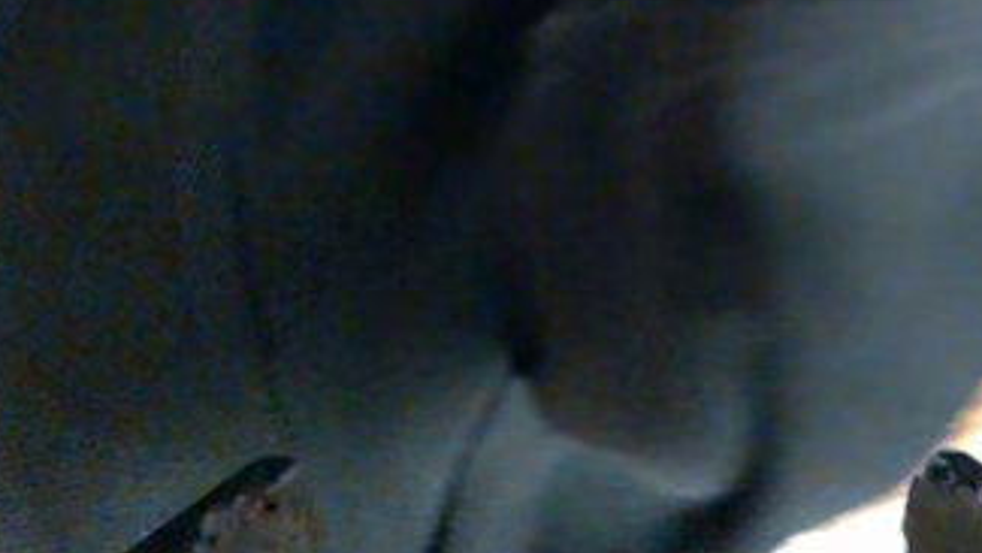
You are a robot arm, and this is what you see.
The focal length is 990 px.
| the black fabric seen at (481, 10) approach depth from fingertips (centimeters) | 7 |
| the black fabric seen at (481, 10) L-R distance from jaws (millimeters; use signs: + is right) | -19 |
